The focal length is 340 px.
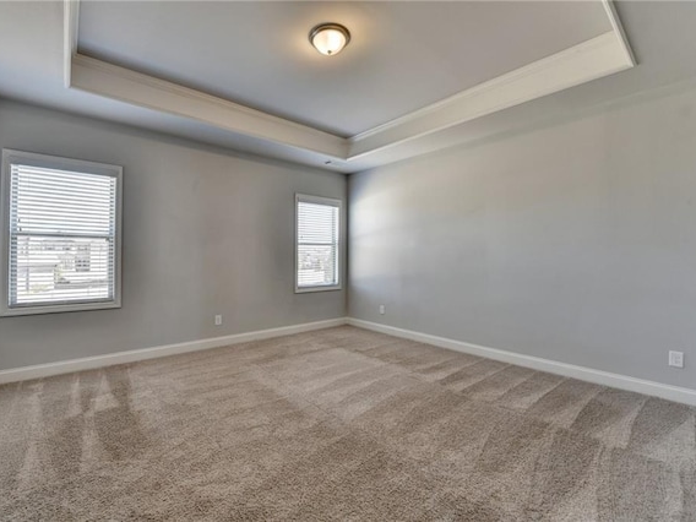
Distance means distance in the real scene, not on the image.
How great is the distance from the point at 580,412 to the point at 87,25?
15.5 feet

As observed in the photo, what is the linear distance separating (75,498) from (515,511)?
2.16 meters

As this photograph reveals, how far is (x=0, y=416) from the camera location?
243cm

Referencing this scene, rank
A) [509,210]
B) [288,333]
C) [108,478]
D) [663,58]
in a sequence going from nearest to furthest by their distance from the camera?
1. [108,478]
2. [663,58]
3. [509,210]
4. [288,333]

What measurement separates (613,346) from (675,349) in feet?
1.37

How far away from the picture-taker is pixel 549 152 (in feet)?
12.0

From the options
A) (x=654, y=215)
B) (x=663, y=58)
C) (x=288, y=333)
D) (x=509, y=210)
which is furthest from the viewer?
(x=288, y=333)

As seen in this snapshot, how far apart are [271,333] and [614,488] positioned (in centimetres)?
399

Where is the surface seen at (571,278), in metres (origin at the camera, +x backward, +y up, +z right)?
(-3.53, -0.18, 2.26)

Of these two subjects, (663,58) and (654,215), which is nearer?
(663,58)

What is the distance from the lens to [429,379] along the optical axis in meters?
3.38

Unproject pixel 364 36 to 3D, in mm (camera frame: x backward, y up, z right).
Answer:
(-2626, 1732, 124)

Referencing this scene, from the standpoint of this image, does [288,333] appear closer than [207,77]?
No

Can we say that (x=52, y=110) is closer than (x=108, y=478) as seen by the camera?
No

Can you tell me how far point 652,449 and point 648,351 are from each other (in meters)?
1.21

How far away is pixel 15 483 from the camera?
1741mm

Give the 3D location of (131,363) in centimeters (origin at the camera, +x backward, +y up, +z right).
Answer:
(-367, -113, -239)

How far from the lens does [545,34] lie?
2620 mm

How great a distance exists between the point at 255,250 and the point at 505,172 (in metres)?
3.35

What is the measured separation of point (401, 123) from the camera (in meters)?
4.22

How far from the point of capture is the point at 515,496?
1755 mm

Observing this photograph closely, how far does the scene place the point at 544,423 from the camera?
8.30 ft

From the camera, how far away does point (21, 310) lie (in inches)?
122
